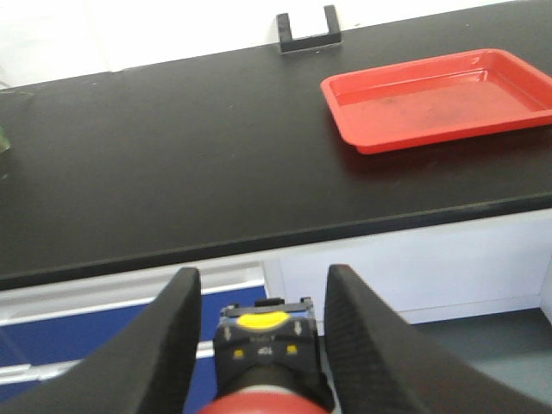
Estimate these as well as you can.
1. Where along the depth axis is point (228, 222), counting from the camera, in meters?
0.539 m
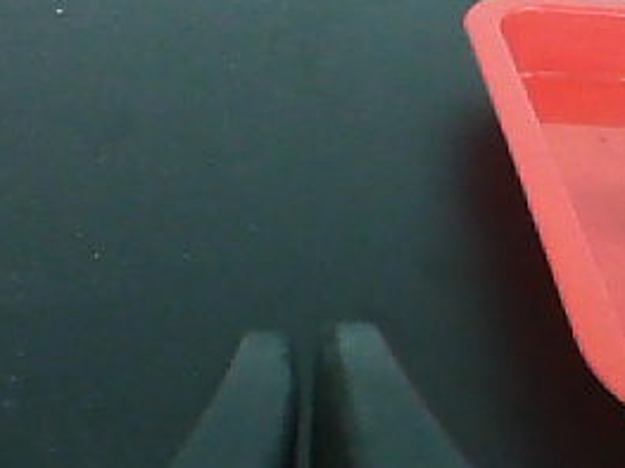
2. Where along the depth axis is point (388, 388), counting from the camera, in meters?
0.105 m
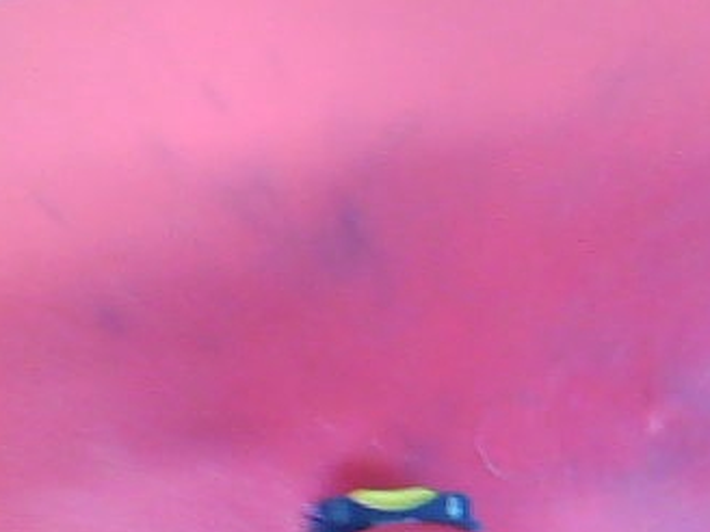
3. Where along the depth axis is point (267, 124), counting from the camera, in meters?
0.225 m
